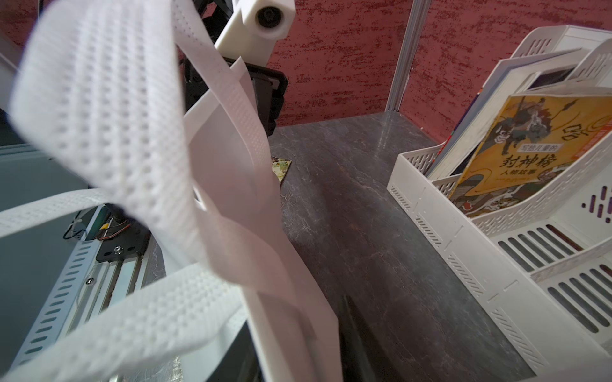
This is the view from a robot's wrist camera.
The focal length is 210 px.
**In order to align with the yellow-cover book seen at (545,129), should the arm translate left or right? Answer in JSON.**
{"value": "right"}

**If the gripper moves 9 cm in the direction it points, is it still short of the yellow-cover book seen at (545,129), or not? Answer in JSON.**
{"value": true}

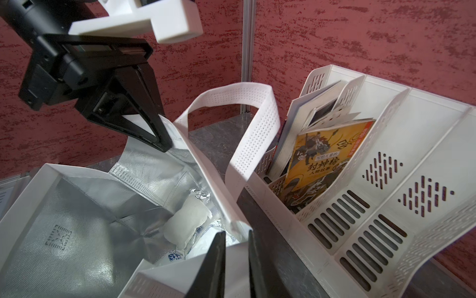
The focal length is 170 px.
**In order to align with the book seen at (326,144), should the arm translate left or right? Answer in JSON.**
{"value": "right"}

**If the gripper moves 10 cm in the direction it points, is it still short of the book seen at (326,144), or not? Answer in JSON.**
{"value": true}

